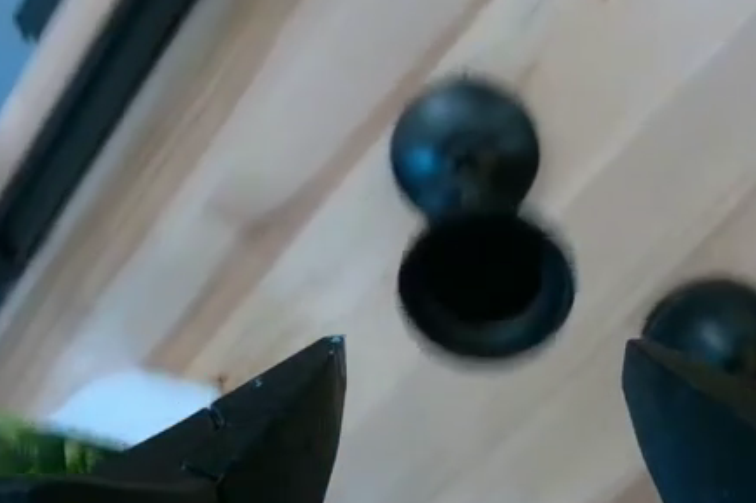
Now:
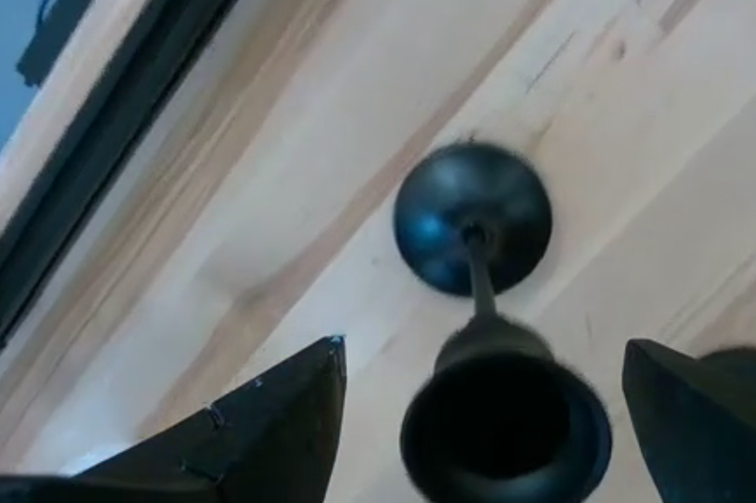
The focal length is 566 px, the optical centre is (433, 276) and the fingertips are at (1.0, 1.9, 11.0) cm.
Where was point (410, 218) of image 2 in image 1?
[406, 151]
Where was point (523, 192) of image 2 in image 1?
[512, 128]
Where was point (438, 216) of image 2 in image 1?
[432, 148]
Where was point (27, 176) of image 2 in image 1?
[37, 116]
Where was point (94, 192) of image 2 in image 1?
[102, 132]
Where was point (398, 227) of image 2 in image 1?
[395, 160]
